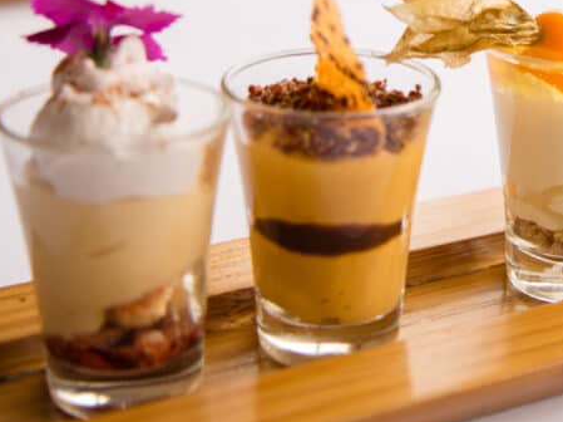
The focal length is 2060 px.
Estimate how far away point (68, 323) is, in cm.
57.7
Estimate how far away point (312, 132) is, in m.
0.585
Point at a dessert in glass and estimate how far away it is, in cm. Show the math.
Position in the image: (115, 202)
Opposite edges: (95, 3), (127, 406)
Size in the image = √((127 - 95)² + (406 - 3)²) = 404 px
True size ≈ 11.3 cm
Depth = focal length × true size / size in the image = 2060 × 11.3 / 404 = 57.6 cm
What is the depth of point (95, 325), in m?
0.576
